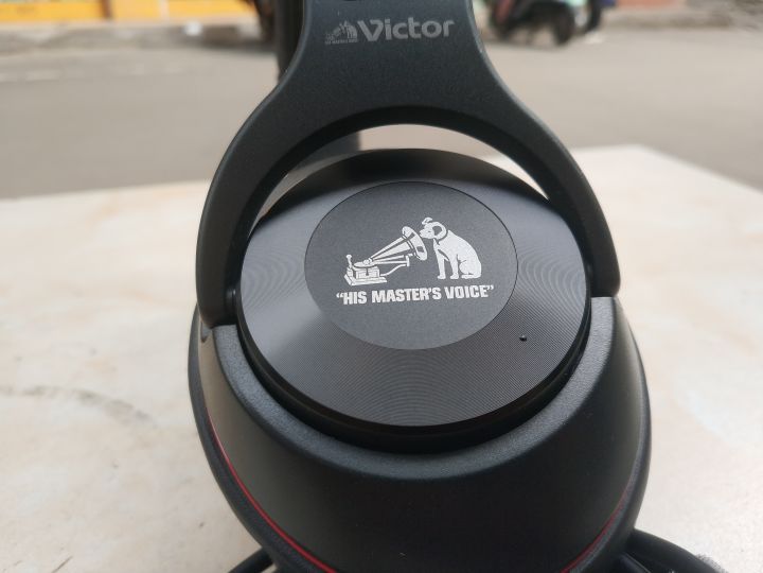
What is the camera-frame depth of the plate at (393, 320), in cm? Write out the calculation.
Edges: (238, 300), (588, 300)
True span parallel to the image plane ≈ 5.7 cm
Apparent span = 588 - 238 = 350 px
Focal length ≈ 700 px
Depth = focal length · true span / apparent span = 700 · 5.7 / 350 = 11.4 cm
